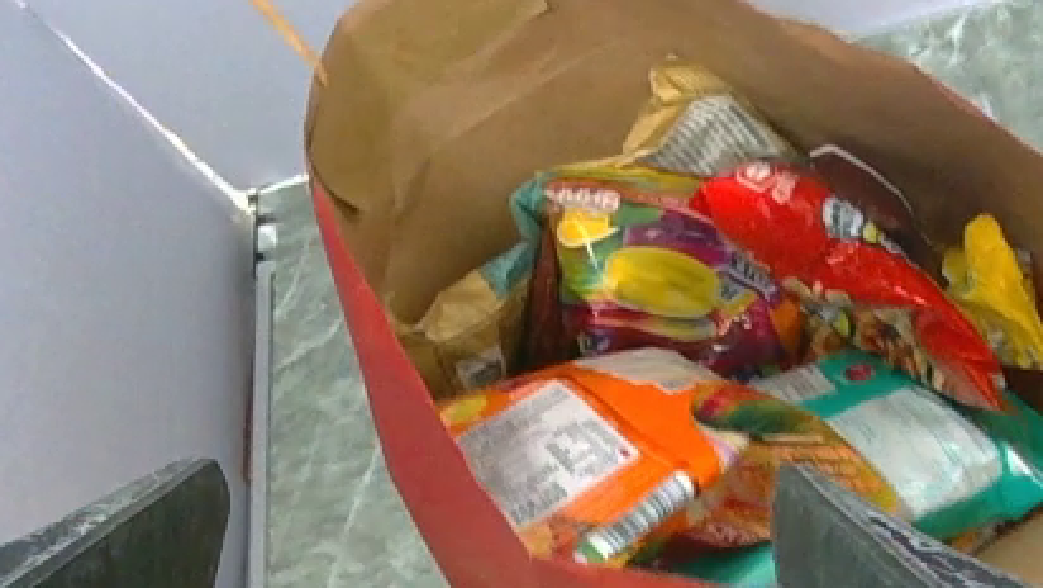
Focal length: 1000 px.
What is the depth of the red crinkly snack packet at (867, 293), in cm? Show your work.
Real size ≈ 11.6 cm
Edges: (736, 171), (992, 409)
Size in pixels = √((992 - 736)² + (409 - 171)²) = 350 px
Distance = focal length × real size / size in pixels = 1000 × 11.6 / 350 = 33.1 cm
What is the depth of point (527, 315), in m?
0.443
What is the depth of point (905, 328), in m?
0.359
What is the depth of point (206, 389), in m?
0.613
